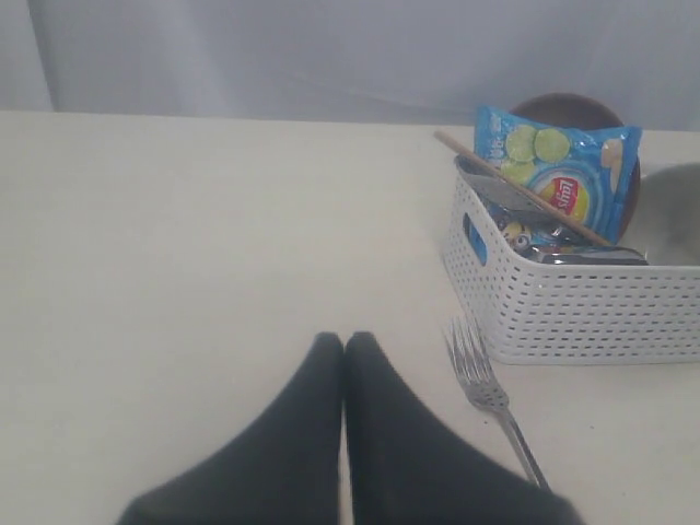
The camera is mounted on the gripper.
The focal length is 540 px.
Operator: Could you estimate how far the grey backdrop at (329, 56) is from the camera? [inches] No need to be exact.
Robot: The grey backdrop at (329, 56) sits about 26 inches away.
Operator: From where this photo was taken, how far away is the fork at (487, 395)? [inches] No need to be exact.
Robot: I'd estimate 14 inches.
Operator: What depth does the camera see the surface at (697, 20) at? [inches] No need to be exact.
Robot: The camera is 28 inches from the surface at (697, 20).
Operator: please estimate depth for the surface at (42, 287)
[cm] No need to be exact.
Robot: Looks like 39 centimeters.
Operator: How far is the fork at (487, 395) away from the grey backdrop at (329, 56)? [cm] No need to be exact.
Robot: Straight line: 48 centimeters.
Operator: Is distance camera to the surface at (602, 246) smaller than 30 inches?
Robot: Yes
